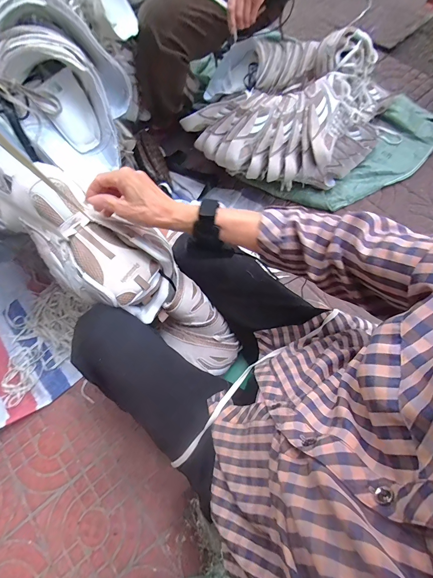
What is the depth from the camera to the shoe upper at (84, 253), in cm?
43.3
